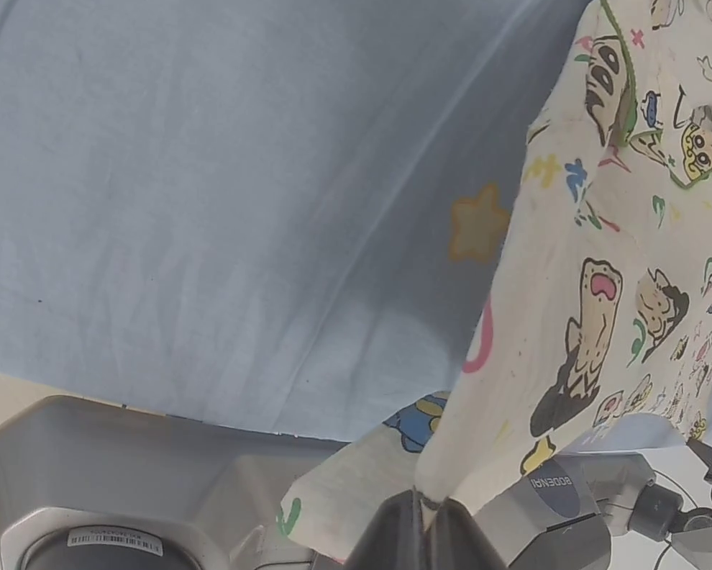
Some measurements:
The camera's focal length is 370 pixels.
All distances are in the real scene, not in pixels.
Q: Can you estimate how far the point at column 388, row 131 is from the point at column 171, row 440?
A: 6.5 inches
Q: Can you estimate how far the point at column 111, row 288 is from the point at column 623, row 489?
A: 24.7 inches
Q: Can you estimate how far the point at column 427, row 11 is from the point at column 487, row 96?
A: 1.6 inches
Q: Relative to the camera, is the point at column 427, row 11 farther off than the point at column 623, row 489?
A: Nope
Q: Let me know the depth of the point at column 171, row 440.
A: 6.4 inches
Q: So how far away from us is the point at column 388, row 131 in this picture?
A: 5.3 inches
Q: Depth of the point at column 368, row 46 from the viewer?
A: 4.7 inches
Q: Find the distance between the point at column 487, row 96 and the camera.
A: 5.4 inches
